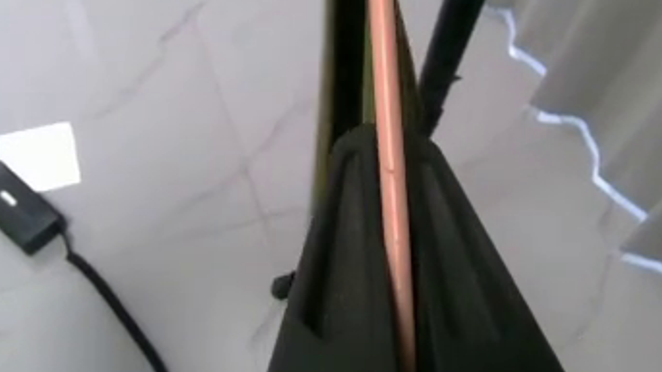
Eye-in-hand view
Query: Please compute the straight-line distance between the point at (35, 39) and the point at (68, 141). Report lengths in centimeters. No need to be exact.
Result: Close to 32 cm.
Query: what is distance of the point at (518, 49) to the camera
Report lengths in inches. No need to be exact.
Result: 65 in from the camera.
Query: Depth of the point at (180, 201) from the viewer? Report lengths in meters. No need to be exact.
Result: About 1.34 m.
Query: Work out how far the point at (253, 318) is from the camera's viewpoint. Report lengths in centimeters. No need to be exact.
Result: Looks like 124 cm.
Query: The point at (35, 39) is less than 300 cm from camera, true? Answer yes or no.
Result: Yes.
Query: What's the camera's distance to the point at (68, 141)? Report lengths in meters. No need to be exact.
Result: About 1.37 m from the camera.
